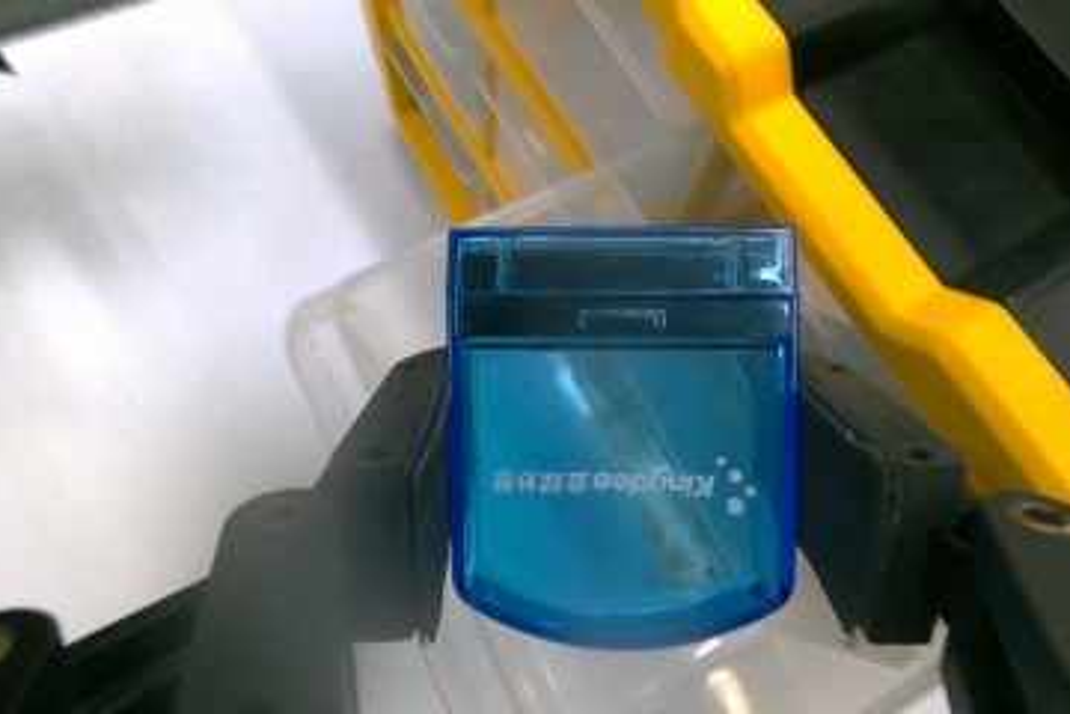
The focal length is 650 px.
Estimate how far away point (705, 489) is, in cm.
8.4
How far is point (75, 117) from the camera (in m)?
0.46
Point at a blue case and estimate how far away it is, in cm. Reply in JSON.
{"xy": [625, 325], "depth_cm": 8.4}
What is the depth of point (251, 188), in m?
0.46
